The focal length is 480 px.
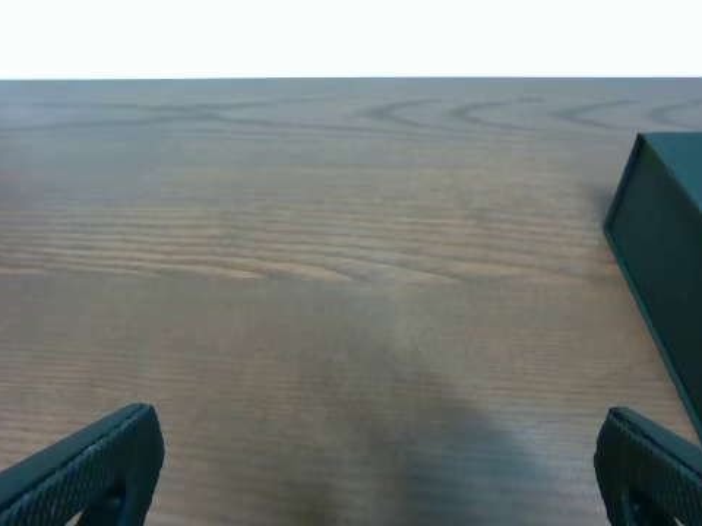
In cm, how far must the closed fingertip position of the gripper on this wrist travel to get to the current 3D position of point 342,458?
15.6

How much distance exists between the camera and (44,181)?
0.445 m

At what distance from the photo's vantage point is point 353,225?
37.1 cm

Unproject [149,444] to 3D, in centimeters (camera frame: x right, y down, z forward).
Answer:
(-4.0, 3.6, 9.7)

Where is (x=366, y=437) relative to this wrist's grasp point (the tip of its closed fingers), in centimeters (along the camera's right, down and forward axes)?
(0.4, 5.7, 15.0)

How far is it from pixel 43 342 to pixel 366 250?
0.217 meters

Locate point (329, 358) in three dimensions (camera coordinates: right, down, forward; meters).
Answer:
(-0.012, 0.057, 0.282)

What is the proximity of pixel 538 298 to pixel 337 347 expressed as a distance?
0.135 metres

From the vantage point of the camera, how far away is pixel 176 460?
0.798 ft

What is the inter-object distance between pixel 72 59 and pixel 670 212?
0.685m

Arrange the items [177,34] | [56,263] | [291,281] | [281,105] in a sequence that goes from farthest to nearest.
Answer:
[177,34] → [281,105] → [56,263] → [291,281]

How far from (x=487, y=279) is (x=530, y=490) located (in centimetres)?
14.0

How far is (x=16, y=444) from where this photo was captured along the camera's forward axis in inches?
10.11

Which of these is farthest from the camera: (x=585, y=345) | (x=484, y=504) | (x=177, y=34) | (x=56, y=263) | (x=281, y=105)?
(x=177, y=34)

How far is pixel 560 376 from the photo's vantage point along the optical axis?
262 millimetres

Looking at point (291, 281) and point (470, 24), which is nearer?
point (291, 281)

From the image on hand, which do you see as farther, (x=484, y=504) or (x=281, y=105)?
(x=281, y=105)

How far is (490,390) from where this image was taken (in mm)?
258

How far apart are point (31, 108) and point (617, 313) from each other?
64.2 cm

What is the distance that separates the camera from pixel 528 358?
0.272 m

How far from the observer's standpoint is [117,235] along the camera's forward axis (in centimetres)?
38.0

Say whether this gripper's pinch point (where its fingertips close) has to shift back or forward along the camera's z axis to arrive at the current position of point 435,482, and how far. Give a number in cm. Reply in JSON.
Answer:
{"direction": "forward", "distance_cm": 13.0}

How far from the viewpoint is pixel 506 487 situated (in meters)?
0.221

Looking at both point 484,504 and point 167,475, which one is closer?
point 484,504

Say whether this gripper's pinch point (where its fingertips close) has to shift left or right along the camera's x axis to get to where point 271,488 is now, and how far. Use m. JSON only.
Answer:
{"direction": "left", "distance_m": 0.042}

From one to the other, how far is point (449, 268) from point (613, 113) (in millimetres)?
305

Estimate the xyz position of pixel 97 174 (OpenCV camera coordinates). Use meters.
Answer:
(-0.234, -0.082, 0.448)
